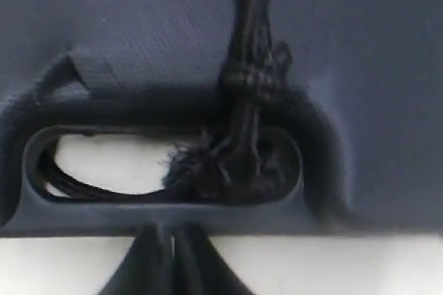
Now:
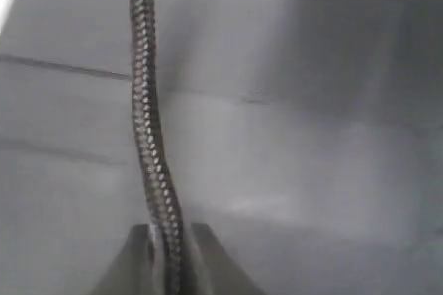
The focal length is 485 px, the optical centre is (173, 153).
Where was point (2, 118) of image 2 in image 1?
out of view
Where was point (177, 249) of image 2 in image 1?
on the gripper
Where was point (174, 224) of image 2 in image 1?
on the gripper
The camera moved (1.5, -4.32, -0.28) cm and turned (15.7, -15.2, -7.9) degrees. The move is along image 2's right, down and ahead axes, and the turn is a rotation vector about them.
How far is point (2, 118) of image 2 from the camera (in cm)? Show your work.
Same point in image 1: out of view, so can't triangulate
Estimated depth: about 20.0 cm
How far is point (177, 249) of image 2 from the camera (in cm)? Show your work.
Same point in image 1: it moves with the camera, so can't triangulate
Estimated depth: about 10.1 cm
